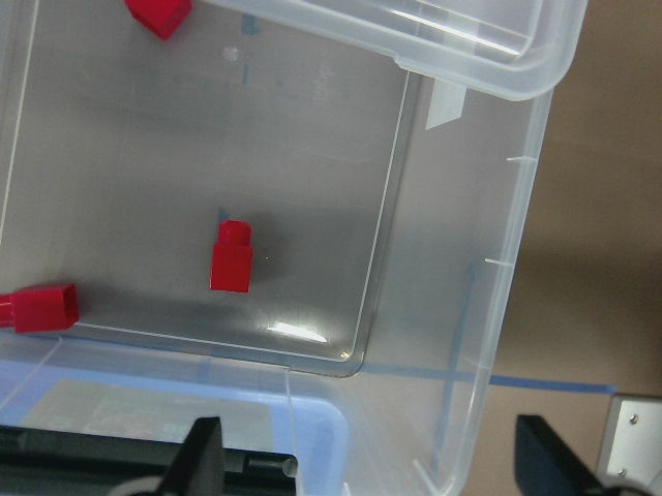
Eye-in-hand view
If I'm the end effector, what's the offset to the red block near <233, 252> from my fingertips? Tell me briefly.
The move is 0.093 meters left, 0.032 meters up and 0.226 meters forward.

